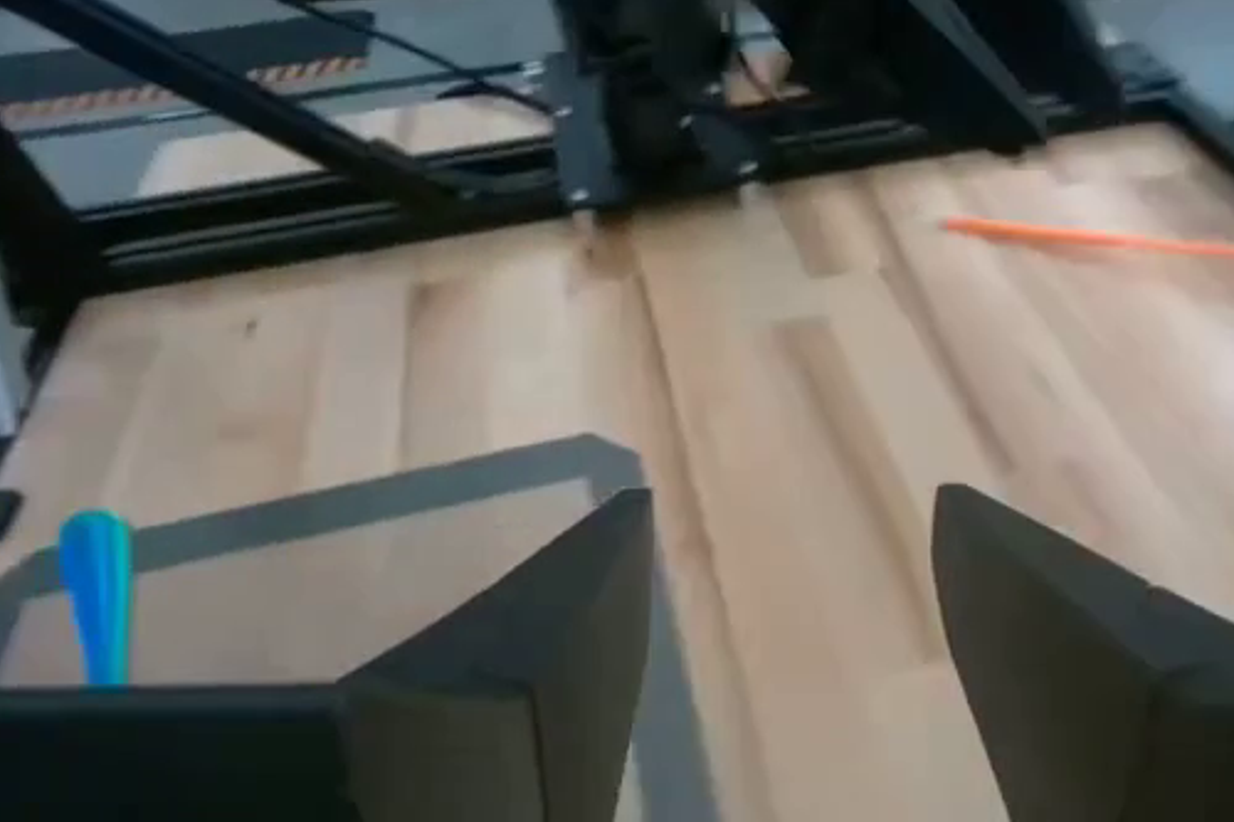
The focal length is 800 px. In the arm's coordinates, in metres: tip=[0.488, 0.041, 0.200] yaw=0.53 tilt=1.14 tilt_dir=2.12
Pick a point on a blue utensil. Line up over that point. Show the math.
Blue utensil: at (92, 588)
Spot straight below the gripper: below the image
Error right in the image ≈ -0.204 m
Error up in the image ≈ 0.059 m
Image right, in the arm's axes = (cos(yaw), sin(yaw)) = (cos(0.53), sin(0.53)) = (0.863, 0.506)
Image up, in the arm's axes = (-sin(yaw), cos(yaw)) = (-0.506, 0.863)
Move = error right × image right + error up × image up = -0.204 × (0.863, 0.506) + 0.059 × (-0.506, 0.863) = (-0.206, -0.052) m
New position = tip + move = (0.488, 0.041) + (-0.206, -0.052) = (0.282, -0.011) m
Distance to move = √((-0.206)² + (-0.052)²) = 0.212 m
Lined up before the move (within 0.02 m)? 0.212 ≥ 0.02, so no
